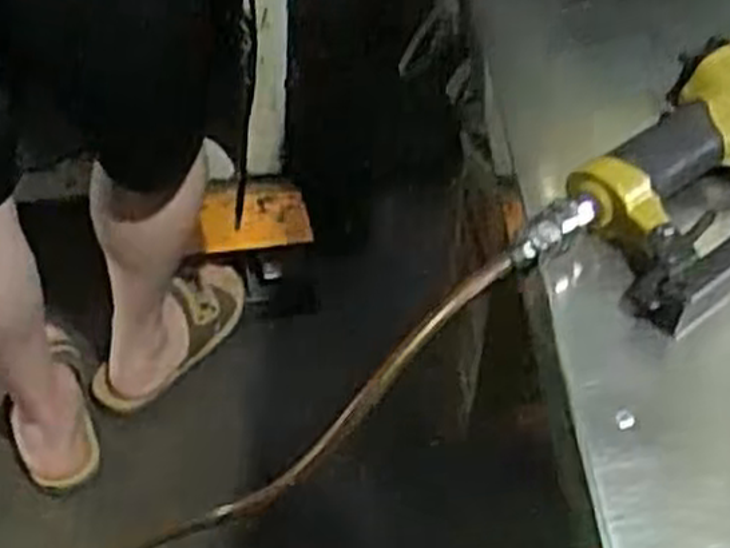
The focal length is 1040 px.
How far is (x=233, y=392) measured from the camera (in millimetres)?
1406

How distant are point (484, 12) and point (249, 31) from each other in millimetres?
470

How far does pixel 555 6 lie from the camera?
50.66 inches

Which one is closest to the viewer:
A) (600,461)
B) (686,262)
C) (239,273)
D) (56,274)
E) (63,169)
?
(600,461)

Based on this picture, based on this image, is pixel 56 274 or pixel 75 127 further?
pixel 56 274

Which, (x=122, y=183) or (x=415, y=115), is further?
(x=415, y=115)

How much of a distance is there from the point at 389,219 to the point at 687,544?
108.9cm

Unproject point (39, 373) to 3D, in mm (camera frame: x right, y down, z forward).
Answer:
(-350, 106, 1138)

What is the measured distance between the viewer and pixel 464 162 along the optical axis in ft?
4.968

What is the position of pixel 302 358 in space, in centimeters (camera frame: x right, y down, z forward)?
(-8.5, 11.6, 143.7)

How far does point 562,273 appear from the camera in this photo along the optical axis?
562mm

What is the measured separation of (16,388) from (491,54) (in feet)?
2.410

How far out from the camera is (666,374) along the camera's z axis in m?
0.506

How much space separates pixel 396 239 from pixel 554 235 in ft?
3.179

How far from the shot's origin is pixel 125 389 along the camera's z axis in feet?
4.249

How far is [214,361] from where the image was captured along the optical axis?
4.656ft

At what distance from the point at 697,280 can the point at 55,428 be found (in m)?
0.868

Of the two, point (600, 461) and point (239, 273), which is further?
point (239, 273)

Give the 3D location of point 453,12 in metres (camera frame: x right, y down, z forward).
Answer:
(0.117, -0.344, 1.345)

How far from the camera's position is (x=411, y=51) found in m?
1.418

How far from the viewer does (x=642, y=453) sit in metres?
0.471

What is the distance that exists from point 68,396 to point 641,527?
87.3cm

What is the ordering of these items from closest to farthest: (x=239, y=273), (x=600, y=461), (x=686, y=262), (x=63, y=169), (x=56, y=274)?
(x=600, y=461)
(x=686, y=262)
(x=63, y=169)
(x=56, y=274)
(x=239, y=273)
